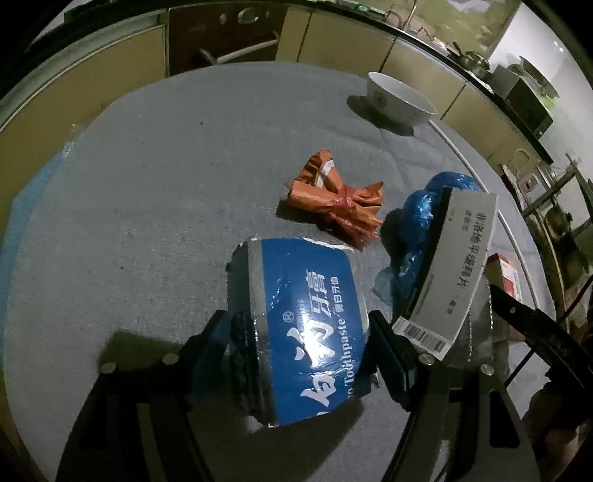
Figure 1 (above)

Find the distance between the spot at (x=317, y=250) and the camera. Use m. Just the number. 0.113
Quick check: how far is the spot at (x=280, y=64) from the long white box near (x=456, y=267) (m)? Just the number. 0.434
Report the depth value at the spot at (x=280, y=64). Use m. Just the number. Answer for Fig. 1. 0.315
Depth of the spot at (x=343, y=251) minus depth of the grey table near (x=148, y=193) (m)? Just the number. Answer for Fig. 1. -0.028
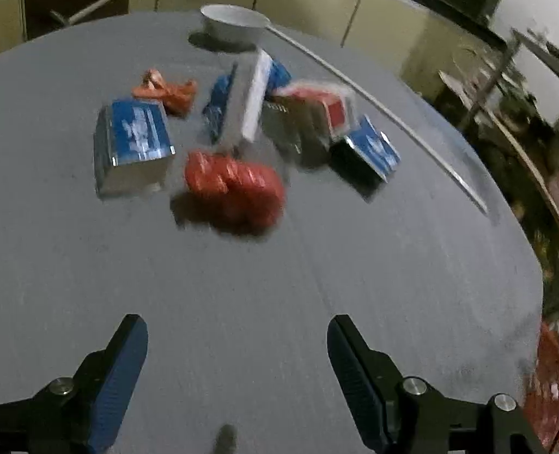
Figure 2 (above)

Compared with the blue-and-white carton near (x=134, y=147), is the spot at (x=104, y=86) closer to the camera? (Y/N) N
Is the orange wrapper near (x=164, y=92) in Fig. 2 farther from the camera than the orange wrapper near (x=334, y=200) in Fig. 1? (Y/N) Y
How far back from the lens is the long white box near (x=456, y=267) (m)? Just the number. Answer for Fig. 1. 0.118
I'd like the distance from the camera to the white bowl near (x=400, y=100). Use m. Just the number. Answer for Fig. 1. 0.223
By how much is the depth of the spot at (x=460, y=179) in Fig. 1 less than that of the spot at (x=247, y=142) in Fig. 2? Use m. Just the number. 0.146
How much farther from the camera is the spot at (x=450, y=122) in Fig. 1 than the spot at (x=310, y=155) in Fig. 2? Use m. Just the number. 0.530
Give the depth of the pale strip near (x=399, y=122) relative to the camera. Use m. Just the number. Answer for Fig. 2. 0.495
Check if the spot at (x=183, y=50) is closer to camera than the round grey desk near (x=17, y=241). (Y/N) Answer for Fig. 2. N
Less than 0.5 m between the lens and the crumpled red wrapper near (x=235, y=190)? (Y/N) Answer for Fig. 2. Y
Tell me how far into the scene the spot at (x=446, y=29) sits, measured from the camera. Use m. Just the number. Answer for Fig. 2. 1.256
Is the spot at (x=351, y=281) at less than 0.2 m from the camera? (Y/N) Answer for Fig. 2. N
